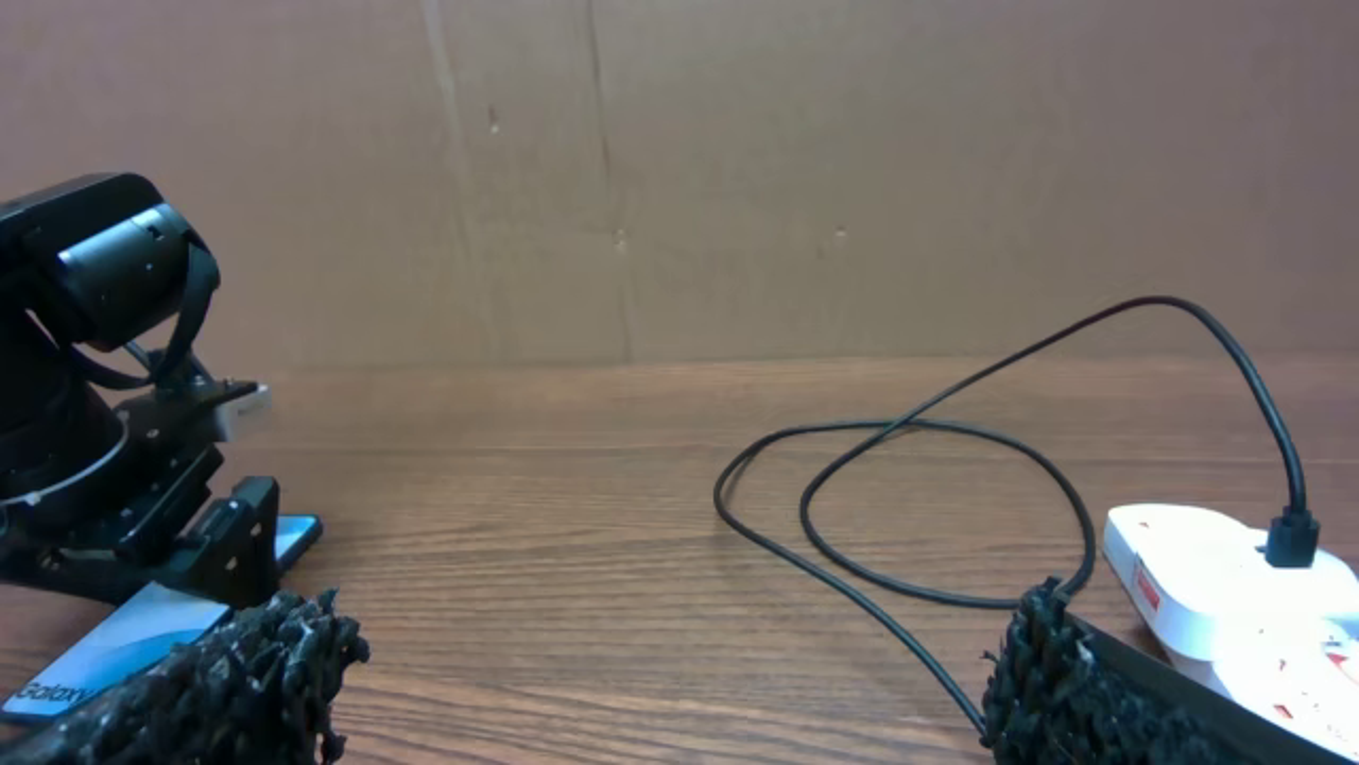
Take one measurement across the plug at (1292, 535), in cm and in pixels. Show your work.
True size: about 2.3 cm
Edge pixels: (1292, 508), (1292, 566)
Apparent size = 566 - 508 = 58 px
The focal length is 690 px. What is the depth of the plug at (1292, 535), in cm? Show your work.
Depth = focal length * true size / apparent size = 690 * 2.3 / 58 = 27.4 cm
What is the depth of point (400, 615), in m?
0.37
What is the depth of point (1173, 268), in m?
0.54
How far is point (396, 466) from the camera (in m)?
0.52
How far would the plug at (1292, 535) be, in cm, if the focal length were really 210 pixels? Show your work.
Depth = focal length * true size / apparent size = 210 * 2.3 / 58 = 8.3 cm
